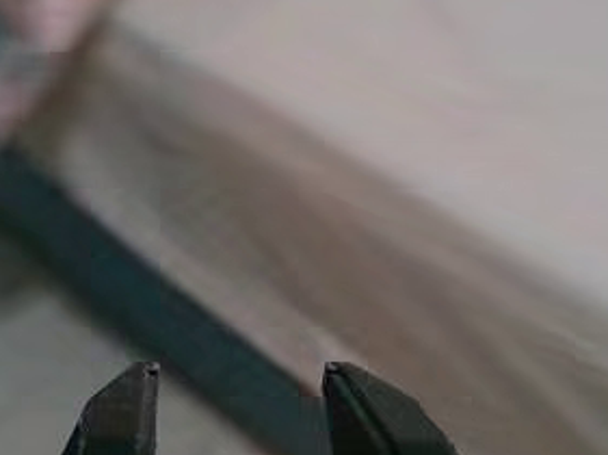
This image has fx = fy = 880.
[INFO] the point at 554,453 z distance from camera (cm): 56.7
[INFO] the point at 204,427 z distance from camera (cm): 90.2
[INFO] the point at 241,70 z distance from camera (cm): 61.2
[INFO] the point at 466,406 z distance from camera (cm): 59.7
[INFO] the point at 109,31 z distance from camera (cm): 64.5
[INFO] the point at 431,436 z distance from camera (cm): 9.0
